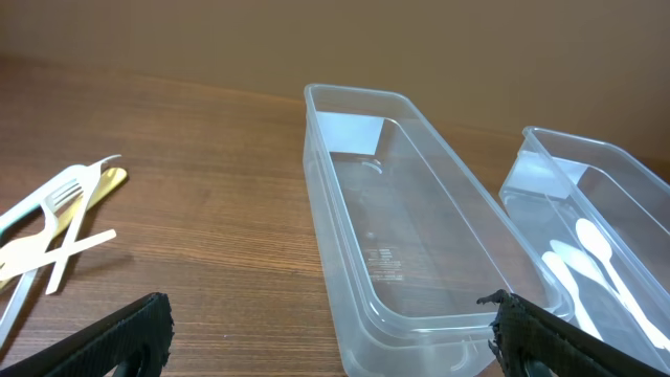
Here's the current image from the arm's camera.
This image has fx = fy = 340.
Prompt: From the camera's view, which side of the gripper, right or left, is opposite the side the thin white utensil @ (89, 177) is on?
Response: Right.

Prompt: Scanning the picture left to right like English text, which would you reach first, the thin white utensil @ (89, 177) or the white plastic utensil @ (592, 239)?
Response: The thin white utensil.

